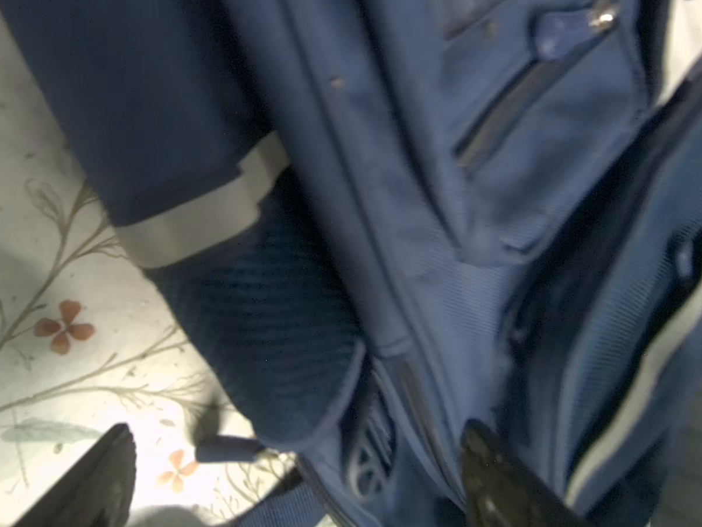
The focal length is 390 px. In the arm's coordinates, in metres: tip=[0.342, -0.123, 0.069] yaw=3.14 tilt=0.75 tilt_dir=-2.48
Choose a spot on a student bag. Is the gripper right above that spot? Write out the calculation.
Student bag: at (400, 202)
Going straight down, the gripper lands at: (197, 369)
Gap right in the image ≈ 0.030 m
Gap up in the image ≈ 0.054 m
Image right, in the arm's axes = (cos(yaw), sin(yaw)) = (cos(3.14), sin(3.14)) = (-1.000, 0.002)
Image up, in the arm's axes = (-sin(yaw), cos(yaw)) = (-0.002, -1.000)
Move = gap right × image right + gap up × image up = 0.030 × (-1.000, 0.002) + 0.054 × (-0.002, -1.000) = (-0.030, -0.054) m
New position = tip + move = (0.342, -0.123) + (-0.030, -0.054) = (0.312, -0.177) m
Length of the move = √((-0.030)² + (-0.054)²) = 0.062 m
Lined up (within 0.02 m)? 0.062 ≥ 0.02, so no
